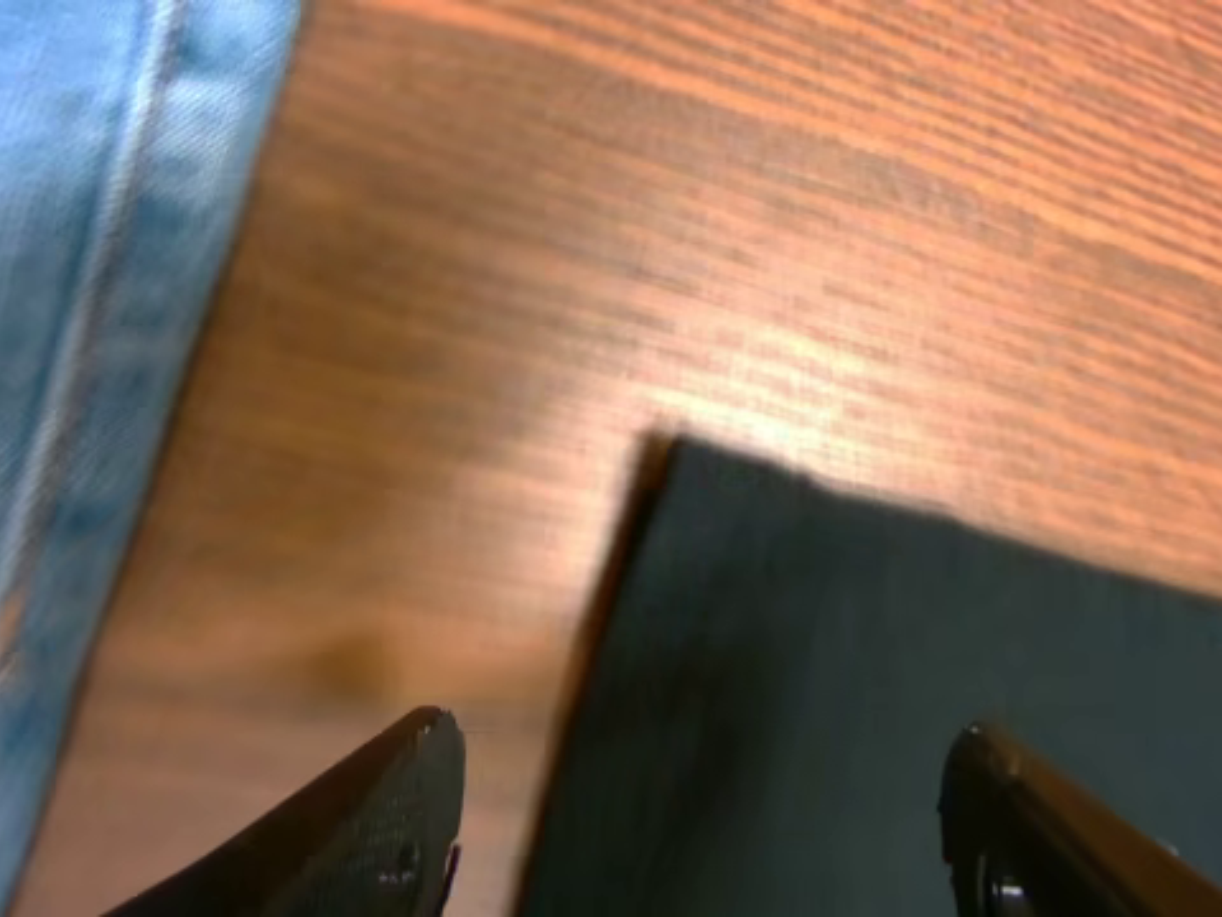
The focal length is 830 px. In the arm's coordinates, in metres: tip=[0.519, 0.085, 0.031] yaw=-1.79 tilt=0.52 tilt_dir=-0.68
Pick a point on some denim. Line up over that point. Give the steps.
Denim: at (82, 105)
Where the gripper would land: (643, 672)
Gap right in the image: about -0.074 m
Gap up in the image: about 0.079 m
Image right, in the arm's axes = (cos(yaw), sin(yaw)) = (cos(-1.79), sin(-1.79)) = (-0.217, -0.976)
Image up, in the arm's axes = (-sin(yaw), cos(yaw)) = (0.976, -0.217)
Move = gap right * image right + gap up * image up = -0.074 * (-0.217, -0.976) + 0.079 * (0.976, -0.217) = (0.093, 0.055) m
Goal = tip + move = (0.519, 0.085) + (0.093, 0.055) = (0.612, 0.140) m
Distance to move = sqrt(0.093^2 + 0.055^2) = 0.108 m
Lined up already (within 0.02 m)? 0.108 >= 0.02, so no
